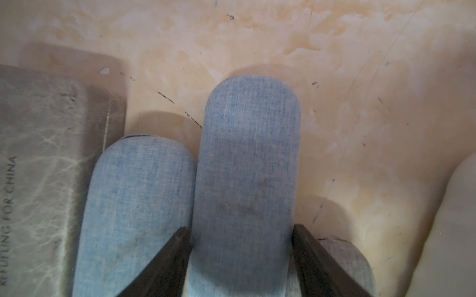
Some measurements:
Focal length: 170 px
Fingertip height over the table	0.031 m
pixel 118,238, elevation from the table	0.033 m
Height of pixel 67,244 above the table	0.031 m
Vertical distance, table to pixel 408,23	0.000 m
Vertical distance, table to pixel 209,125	0.027 m
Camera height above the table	0.126 m
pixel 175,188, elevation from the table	0.026 m
